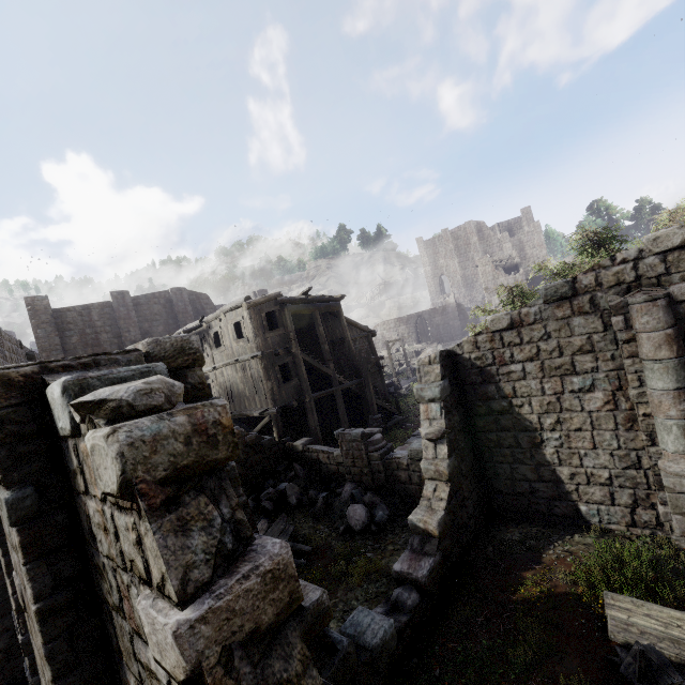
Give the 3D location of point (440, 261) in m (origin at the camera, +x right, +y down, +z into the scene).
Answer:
(18.69, -15.42, 65.38)

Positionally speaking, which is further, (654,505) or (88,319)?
(88,319)

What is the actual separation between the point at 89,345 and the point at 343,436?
2282 centimetres

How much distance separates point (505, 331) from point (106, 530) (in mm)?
9399

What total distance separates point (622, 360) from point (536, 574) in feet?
17.1

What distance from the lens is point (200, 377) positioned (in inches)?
181

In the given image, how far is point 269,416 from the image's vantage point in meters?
17.1

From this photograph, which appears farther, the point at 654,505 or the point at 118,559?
the point at 654,505

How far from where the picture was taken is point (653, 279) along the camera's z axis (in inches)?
290

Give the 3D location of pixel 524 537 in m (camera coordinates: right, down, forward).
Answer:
(4.79, 5.13, 8.99)

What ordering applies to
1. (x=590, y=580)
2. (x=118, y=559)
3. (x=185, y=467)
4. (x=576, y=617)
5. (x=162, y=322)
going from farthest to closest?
1. (x=162, y=322)
2. (x=590, y=580)
3. (x=576, y=617)
4. (x=118, y=559)
5. (x=185, y=467)

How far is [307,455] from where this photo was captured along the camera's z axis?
15.5 meters

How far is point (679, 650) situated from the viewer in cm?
520

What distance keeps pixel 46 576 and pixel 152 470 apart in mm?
2066

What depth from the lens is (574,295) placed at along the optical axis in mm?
8242

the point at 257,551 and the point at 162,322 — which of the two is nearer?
the point at 257,551

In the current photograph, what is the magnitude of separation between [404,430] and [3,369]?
764 inches

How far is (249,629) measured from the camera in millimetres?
1960

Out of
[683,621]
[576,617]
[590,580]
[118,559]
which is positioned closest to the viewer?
[118,559]

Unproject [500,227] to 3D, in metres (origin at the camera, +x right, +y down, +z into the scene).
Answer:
(31.83, -23.20, 69.06)

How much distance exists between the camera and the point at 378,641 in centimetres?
583

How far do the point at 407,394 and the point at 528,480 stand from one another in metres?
21.7

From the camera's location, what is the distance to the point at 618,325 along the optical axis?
7582mm
